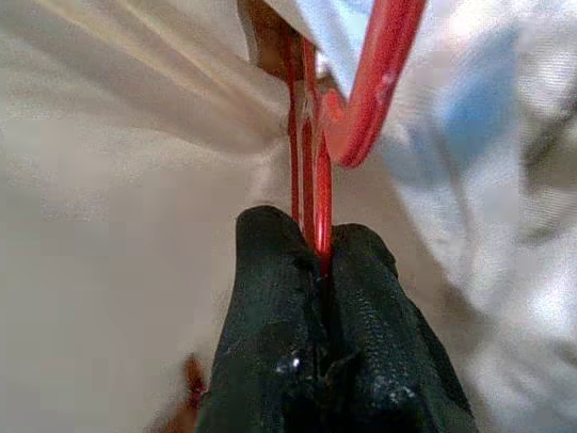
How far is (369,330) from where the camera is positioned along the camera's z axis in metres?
0.064

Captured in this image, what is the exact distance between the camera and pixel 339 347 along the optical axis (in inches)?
2.55

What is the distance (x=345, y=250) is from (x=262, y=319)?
24mm

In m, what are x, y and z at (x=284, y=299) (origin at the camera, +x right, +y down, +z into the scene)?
(-0.001, 0.013, 0.066)

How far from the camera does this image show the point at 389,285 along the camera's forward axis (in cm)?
7.2

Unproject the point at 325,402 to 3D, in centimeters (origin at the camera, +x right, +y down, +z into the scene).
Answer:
(0.5, 2.6, 6.0)

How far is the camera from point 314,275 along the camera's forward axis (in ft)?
0.238

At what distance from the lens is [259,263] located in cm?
7.2

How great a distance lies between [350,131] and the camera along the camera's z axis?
2.47 inches

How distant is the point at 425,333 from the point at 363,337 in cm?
1.1

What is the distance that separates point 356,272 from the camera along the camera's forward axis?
0.074 metres

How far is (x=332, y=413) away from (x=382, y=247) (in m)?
0.033

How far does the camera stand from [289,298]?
66mm

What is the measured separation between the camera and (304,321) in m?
0.063

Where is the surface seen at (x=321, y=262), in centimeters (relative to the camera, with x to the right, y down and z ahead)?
(0.6, 0.9, 7.9)
